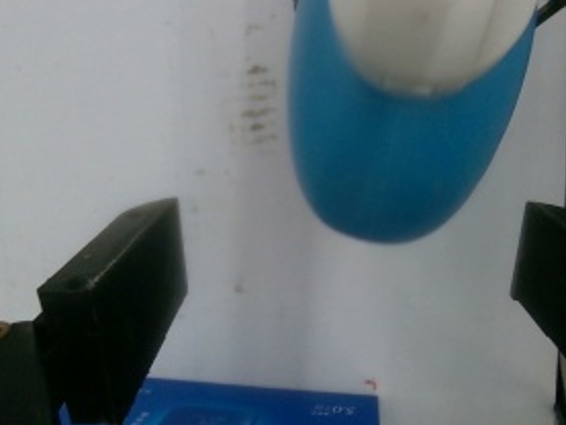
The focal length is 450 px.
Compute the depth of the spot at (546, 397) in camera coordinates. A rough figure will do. Close to 34 cm.
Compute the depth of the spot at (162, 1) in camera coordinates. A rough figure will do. Close to 37 cm.
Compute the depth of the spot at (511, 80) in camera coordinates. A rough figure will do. Close to 9 cm.
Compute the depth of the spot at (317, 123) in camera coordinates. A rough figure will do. Close to 10 cm.
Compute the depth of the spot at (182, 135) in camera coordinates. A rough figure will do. Close to 37 cm.
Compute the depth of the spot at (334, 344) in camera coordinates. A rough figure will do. Close to 37 cm.
